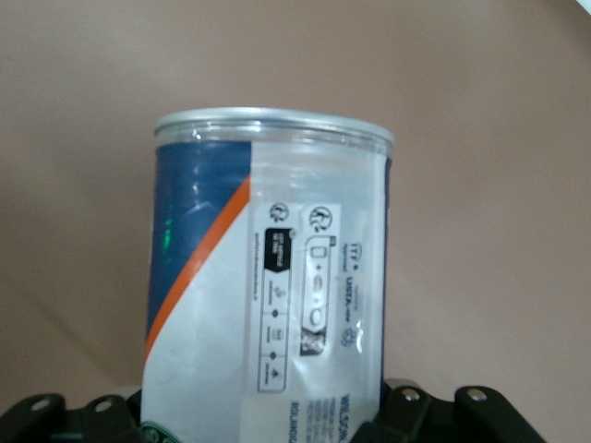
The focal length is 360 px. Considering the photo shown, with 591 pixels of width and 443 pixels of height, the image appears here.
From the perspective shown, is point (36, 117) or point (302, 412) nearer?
point (302, 412)

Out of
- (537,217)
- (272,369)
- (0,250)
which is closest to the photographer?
(272,369)

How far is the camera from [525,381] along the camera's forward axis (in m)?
0.305

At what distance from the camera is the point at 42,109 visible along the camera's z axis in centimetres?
28.2

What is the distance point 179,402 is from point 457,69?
1.075 ft

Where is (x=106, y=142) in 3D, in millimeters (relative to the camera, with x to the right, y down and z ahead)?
(-153, -65, 285)

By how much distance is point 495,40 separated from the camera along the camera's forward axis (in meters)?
0.310

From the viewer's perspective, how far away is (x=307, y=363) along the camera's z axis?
0.091m

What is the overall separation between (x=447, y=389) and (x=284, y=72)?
0.300 metres

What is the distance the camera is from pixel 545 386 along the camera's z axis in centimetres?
30.6

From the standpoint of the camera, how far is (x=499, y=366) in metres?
0.304

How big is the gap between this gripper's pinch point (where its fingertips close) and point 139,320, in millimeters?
167

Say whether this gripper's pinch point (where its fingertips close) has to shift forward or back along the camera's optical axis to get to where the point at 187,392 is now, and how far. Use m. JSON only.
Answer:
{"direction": "back", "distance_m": 0.074}

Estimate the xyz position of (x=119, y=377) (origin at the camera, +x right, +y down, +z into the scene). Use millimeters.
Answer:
(-142, 123, 282)

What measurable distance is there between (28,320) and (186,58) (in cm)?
24.5

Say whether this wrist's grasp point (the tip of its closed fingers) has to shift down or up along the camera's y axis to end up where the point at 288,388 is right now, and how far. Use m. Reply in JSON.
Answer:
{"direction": "up", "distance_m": 0.018}

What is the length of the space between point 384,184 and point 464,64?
266 mm

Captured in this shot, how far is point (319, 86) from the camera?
0.299m

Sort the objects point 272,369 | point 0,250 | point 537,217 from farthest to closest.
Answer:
point 537,217 → point 0,250 → point 272,369

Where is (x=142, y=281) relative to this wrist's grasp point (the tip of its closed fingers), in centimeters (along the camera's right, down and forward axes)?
(-11.3, -1.3, 12.1)

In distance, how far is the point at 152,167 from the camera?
0.286 metres

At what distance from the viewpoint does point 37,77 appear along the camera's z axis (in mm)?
283

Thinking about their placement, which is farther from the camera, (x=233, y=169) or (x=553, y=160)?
(x=553, y=160)

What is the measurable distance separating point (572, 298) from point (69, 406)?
0.428m

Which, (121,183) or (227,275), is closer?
(227,275)

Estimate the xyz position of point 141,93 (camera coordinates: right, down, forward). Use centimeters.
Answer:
(-12.7, -10.5, 28.8)

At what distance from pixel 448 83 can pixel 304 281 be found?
28.4 cm
